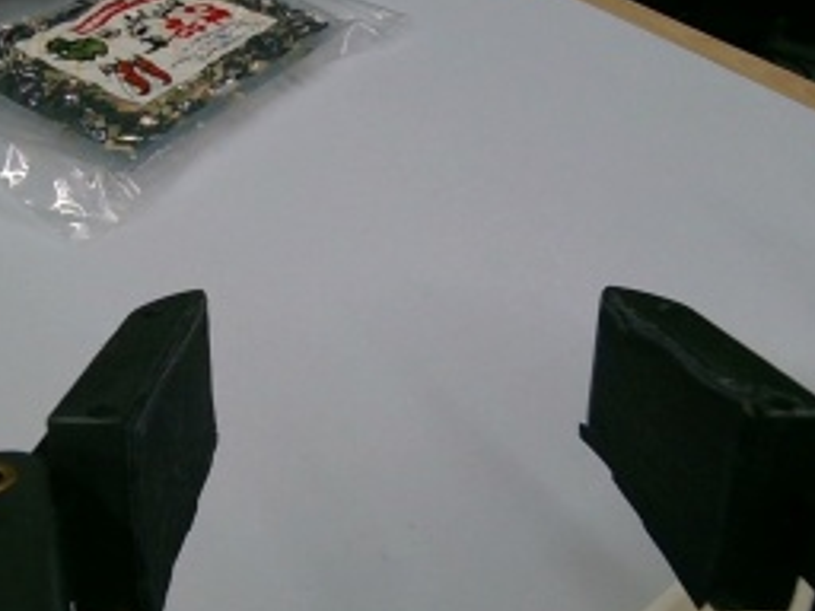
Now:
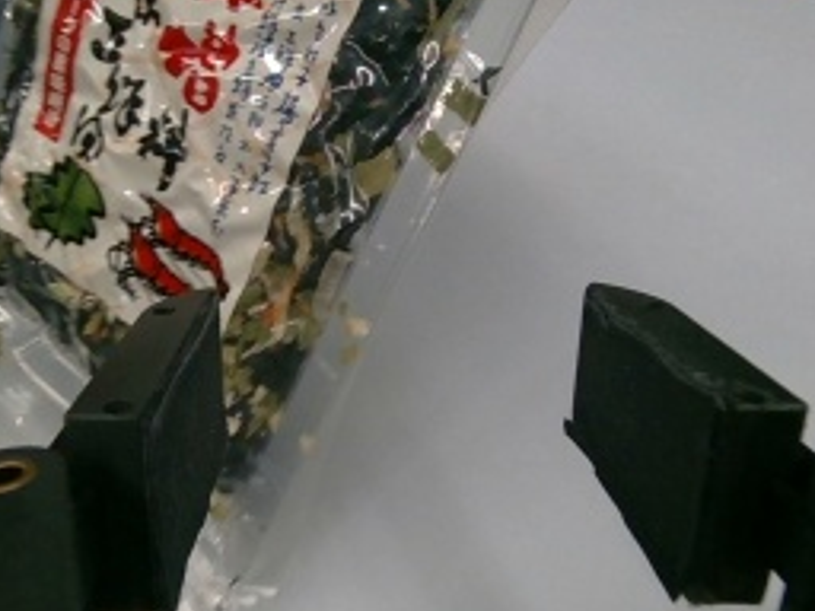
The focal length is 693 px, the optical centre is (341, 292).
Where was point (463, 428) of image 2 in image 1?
[256, 184]
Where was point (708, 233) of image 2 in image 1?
[415, 87]
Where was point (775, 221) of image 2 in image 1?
[456, 81]
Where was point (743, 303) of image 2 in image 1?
[432, 120]
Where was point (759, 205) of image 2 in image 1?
[447, 73]
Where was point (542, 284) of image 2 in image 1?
[309, 113]
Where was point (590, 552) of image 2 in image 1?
[333, 234]
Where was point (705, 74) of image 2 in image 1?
[423, 4]
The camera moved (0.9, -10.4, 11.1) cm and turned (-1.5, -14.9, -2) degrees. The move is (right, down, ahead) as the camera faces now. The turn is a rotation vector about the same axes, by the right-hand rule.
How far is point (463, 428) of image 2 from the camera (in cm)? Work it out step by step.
Match in image 1: (256, 184)
Lens distortion: small
With the camera's turn undone = (256, 184) rotated by (1.5, 14.9, 2) degrees = (441, 165)
Shift in y = 165 − 428 = -263 px
Pixels from centre = 165 − 292 = -127 px
Depth = (focal length × move down − pixels from centre × move ahead) ÷ shift = (693 × (-10.4) − (-127) × 11.1) ÷ (-263) = (-7207.2 − (-1409.7)) ÷ (-263) = -5797.5 ÷ (-263) = 22.0 cm
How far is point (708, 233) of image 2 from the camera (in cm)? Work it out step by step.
Match in image 1: (415, 87)
Lens distortion: small
With the camera's turn undone = (415, 87) rotated by (1.5, 14.9, 2) degrees = (617, 59)
Shift in y = 59 − 233 = -174 px
Pixels from centre = 59 − 292 = -233 px
Depth = (focal length × move down − pixels from centre × move ahead) ÷ shift = (693 × (-10.4) − (-233) × 11.1) ÷ (-174) = (-7207.2 − (-2586.3)) ÷ (-174) = -4620.9 ÷ (-174) = 26.6 cm
